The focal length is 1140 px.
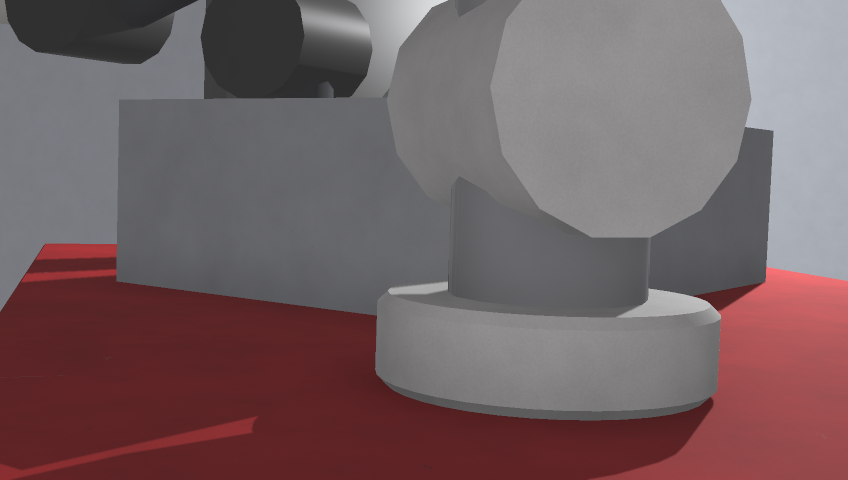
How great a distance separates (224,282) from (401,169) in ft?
0.495

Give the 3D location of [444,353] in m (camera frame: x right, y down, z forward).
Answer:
(0.007, 0.039, 0.394)

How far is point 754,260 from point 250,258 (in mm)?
412

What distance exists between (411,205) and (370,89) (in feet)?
6.506

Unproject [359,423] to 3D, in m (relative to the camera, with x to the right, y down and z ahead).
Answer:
(-0.021, 0.059, 0.370)

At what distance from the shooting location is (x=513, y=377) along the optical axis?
38.3 cm

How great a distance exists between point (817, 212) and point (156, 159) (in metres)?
3.256

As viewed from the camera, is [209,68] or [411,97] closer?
[411,97]

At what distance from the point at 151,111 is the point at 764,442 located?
0.489 m

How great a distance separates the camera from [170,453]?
1.065ft

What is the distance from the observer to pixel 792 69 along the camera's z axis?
3632 mm

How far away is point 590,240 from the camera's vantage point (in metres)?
0.406

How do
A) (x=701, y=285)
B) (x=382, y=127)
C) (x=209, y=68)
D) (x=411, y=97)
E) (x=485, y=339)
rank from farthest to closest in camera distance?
(x=209, y=68) → (x=701, y=285) → (x=382, y=127) → (x=411, y=97) → (x=485, y=339)

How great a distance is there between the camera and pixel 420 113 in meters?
0.439

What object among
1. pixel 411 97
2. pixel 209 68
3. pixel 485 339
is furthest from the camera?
pixel 209 68

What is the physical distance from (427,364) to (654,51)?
133mm

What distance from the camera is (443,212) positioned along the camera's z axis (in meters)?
0.604

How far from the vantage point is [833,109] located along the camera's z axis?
3.634 m

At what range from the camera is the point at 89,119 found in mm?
3760

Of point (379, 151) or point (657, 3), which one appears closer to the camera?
point (657, 3)

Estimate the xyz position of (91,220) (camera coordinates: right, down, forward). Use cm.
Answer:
(-109.9, -6.4, 378.1)

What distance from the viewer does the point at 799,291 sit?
2.769ft

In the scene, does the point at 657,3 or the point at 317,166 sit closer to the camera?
the point at 657,3
